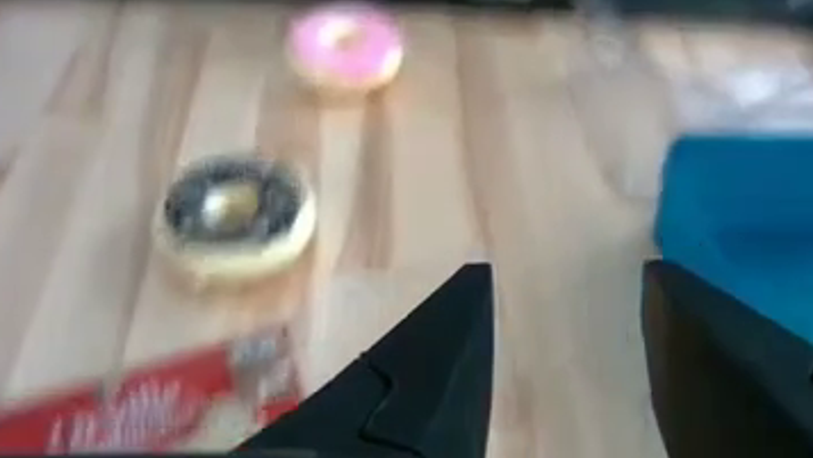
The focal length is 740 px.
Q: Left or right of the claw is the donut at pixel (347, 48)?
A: left
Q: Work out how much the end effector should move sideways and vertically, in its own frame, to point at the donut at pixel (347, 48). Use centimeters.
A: left: 12.9 centimeters and down: 4.3 centimeters
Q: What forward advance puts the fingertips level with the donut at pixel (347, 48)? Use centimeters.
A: about 42.5 centimeters
